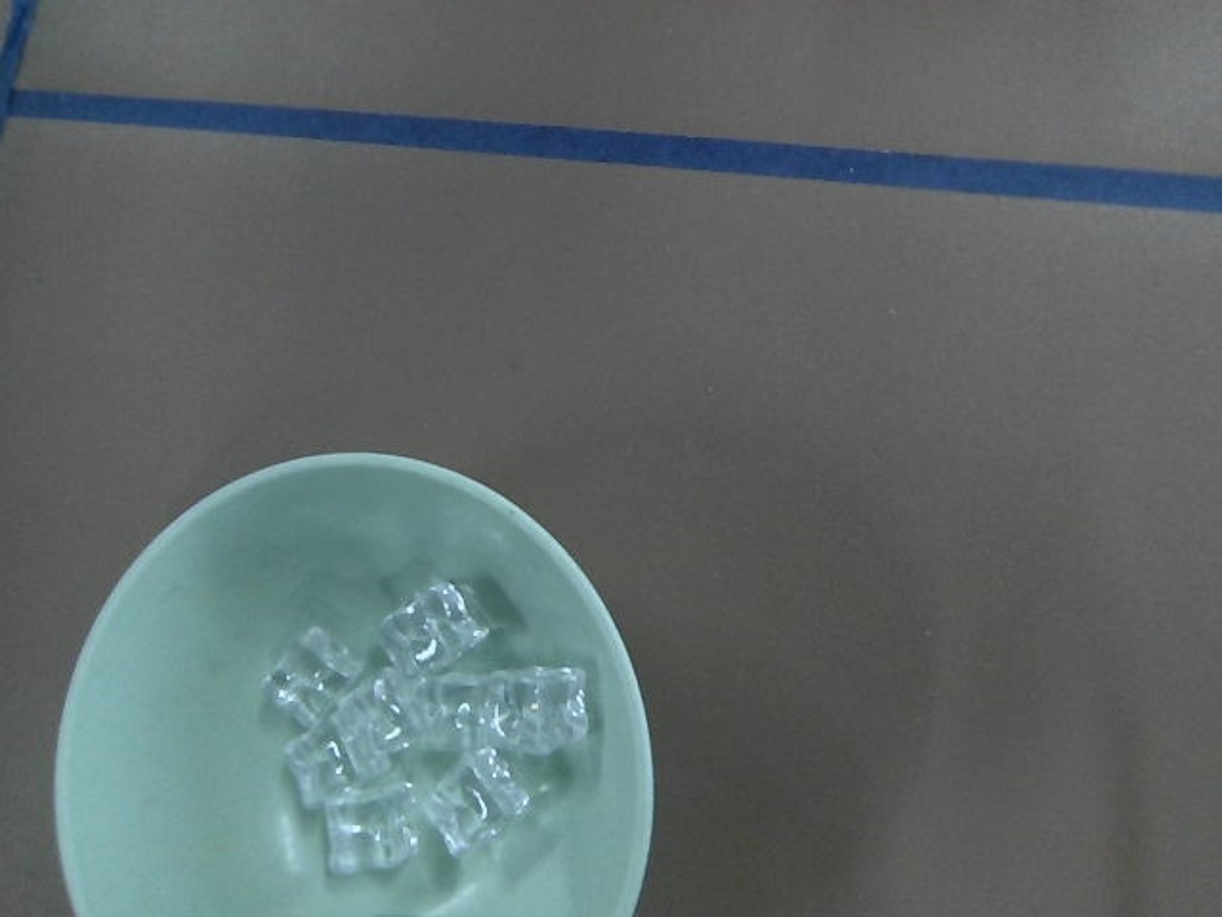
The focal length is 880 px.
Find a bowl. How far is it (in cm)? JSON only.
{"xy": [180, 820], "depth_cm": 21.6}
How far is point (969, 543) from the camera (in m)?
0.222
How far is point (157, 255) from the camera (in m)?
0.281
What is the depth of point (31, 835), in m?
0.260
